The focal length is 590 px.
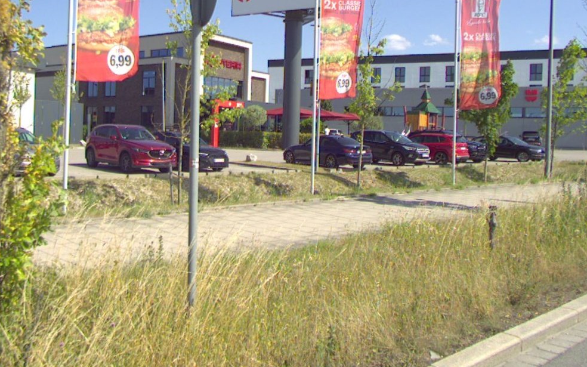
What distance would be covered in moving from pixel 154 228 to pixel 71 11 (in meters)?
5.83

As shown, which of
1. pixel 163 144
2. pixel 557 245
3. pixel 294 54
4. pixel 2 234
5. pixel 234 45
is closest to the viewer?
pixel 2 234

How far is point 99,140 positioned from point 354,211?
1358cm

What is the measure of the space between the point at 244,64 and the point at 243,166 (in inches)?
1297

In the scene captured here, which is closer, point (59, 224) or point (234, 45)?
point (59, 224)

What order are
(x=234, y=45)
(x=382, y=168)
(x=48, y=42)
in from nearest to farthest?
(x=48, y=42) < (x=382, y=168) < (x=234, y=45)

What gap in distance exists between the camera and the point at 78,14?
11444mm

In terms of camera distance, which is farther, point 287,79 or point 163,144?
point 287,79

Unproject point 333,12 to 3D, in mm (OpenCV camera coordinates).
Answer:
(1089, -4635, 16875)

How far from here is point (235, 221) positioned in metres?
9.13

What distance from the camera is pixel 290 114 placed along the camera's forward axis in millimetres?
41585

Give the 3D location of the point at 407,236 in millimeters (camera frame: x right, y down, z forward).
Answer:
(1457, 653, 8239)

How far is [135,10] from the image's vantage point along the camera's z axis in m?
12.0

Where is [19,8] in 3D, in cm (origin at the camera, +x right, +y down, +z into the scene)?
(-159, -98, 319)

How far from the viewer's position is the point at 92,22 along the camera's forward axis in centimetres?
1159

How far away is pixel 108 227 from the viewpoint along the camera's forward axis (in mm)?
7941

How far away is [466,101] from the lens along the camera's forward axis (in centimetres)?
2227

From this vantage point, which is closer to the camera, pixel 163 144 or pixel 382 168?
pixel 163 144

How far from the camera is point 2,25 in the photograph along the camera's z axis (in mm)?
2952

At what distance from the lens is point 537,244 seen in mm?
8306

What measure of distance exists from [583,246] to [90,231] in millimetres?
6099

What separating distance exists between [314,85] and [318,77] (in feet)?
0.84

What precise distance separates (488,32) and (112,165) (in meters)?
14.8
